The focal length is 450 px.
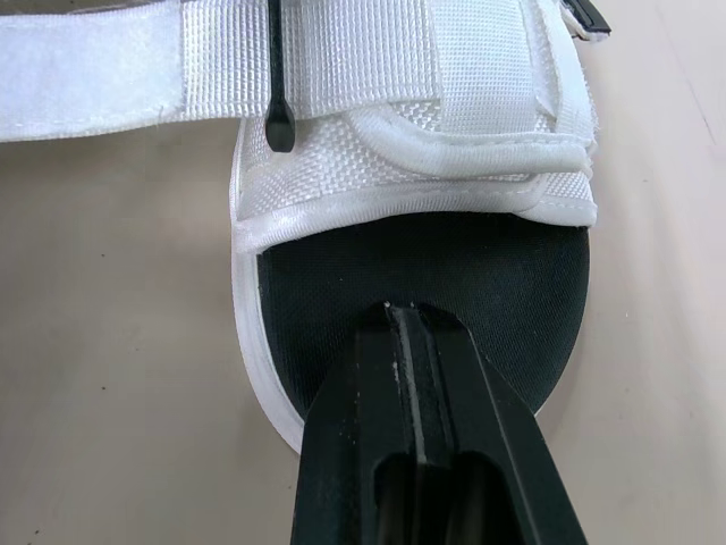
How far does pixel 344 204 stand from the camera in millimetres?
90

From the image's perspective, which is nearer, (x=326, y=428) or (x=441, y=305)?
(x=326, y=428)

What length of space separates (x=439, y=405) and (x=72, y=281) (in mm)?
87

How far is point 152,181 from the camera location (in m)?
0.108

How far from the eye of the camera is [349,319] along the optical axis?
0.318ft

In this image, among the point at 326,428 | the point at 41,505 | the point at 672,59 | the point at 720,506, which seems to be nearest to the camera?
the point at 326,428

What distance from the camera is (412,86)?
3.38 inches

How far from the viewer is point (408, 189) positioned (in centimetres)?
9.1

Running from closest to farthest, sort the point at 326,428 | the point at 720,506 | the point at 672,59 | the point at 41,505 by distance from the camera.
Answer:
the point at 326,428 → the point at 41,505 → the point at 720,506 → the point at 672,59

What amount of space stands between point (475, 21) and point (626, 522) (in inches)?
4.92

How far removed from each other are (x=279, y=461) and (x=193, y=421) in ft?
0.067

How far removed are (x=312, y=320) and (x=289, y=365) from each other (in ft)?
0.035

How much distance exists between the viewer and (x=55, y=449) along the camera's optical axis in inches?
3.45

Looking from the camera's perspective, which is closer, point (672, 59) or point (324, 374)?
point (324, 374)

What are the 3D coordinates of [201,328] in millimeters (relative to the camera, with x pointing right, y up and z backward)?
(-37, -12, -100)

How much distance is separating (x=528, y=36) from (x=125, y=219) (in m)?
0.105

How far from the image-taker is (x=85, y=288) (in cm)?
9.9

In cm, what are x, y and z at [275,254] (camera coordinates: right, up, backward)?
(-2.0, 0.4, -10.0)

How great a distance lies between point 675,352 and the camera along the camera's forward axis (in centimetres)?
13.5

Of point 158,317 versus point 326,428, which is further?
point 158,317

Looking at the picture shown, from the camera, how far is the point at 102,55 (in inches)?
3.59

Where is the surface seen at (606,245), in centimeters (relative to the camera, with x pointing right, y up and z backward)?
(7.8, 0.9, -14.0)
